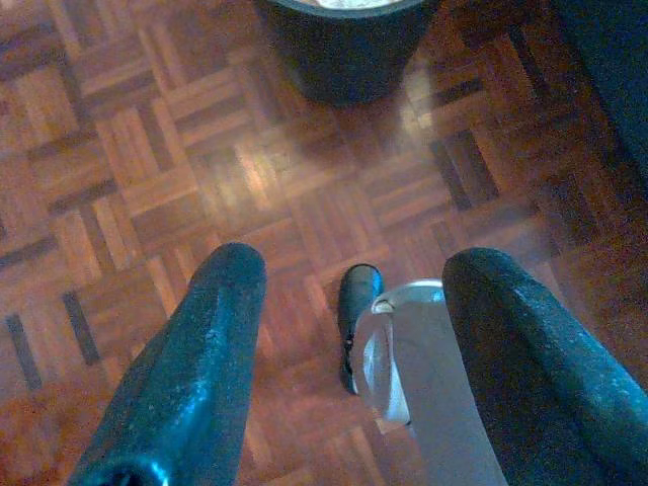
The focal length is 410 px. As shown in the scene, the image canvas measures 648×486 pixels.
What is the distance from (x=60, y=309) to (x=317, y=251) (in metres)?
0.43

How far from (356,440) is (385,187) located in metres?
0.41

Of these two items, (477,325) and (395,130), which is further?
(395,130)

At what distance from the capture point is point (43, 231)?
67.0cm

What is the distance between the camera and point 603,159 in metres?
0.67

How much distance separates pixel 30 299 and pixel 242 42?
55.4cm

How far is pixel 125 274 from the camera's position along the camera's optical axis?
2.168ft

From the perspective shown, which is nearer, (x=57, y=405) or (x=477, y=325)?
(x=477, y=325)

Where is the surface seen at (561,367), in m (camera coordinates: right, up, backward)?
(0.036, -0.019, -0.061)

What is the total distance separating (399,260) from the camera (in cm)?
66.1

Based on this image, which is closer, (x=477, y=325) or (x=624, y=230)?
(x=477, y=325)

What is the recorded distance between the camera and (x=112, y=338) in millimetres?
652

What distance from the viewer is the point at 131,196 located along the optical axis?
67.2cm

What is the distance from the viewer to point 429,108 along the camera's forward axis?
0.69 m

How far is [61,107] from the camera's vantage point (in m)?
0.69

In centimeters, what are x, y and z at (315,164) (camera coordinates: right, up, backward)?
(-1.2, 12.9, -67.7)

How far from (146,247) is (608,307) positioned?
2.495 ft

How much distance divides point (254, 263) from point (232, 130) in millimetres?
640

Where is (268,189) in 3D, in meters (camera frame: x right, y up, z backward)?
(-0.089, 0.087, -0.672)

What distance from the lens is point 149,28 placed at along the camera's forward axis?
703 millimetres

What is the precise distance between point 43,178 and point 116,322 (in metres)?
0.27
